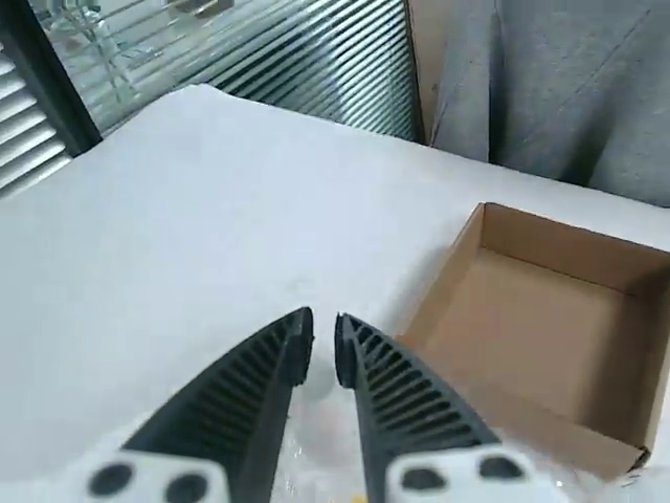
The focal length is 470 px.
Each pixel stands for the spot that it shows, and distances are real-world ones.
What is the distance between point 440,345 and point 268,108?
0.446 metres

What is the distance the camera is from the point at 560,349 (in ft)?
1.150

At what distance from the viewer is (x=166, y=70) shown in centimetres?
76.5

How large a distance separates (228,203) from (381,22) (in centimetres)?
79.0

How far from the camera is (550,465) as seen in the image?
0.974 ft

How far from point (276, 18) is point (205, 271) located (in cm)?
62.9

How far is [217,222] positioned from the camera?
51.4cm

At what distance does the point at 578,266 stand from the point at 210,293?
0.322 m

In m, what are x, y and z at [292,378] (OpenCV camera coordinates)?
(-0.014, 0.034, 0.125)

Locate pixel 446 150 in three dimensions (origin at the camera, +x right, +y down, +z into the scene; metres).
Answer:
(0.123, -0.122, 0.568)

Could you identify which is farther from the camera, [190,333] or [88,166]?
[88,166]

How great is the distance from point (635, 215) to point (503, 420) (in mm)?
245

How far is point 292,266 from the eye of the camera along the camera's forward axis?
45.2cm

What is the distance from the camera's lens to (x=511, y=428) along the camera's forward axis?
31.3 centimetres

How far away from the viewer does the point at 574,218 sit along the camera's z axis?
1.440 ft

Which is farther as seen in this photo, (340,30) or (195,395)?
(340,30)

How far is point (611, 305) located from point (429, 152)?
10.13 inches

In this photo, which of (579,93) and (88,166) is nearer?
(579,93)

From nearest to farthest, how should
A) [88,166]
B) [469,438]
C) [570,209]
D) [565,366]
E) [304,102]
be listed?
[469,438], [565,366], [570,209], [88,166], [304,102]

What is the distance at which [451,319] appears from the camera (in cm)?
38.1

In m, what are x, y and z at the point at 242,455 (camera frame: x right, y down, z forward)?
(-0.018, 0.036, 0.083)

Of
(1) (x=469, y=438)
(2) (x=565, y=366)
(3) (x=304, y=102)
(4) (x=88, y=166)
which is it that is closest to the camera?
(1) (x=469, y=438)

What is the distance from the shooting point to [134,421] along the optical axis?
363 millimetres
